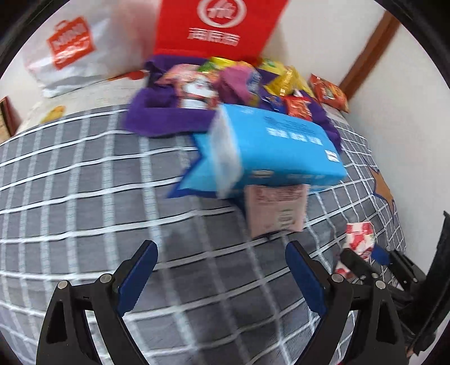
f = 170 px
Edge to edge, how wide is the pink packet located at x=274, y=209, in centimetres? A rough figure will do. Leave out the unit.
4
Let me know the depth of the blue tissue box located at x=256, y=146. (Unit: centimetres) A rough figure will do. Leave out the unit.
14
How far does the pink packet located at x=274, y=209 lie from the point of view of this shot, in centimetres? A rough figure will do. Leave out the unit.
16
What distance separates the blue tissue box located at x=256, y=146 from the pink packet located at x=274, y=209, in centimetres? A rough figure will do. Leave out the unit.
6
